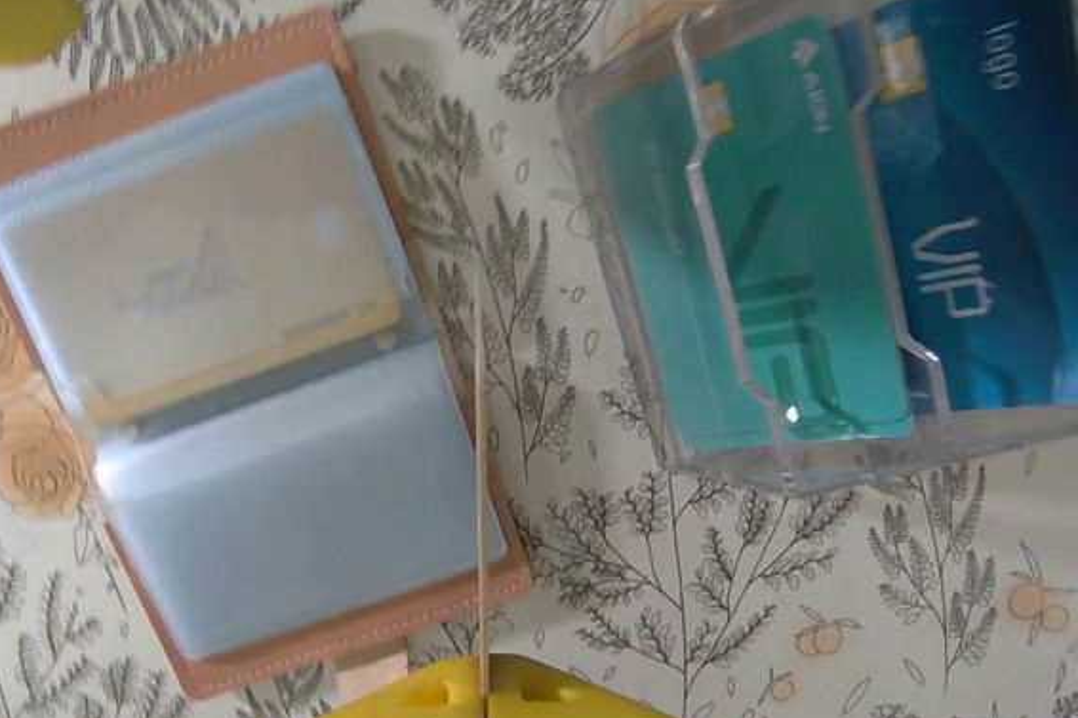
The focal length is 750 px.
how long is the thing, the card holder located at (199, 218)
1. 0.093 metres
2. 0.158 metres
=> 2.
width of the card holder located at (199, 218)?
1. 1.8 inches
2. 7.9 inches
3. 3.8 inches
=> 3.
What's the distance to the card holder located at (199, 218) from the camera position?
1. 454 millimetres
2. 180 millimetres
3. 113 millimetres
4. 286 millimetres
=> 2.
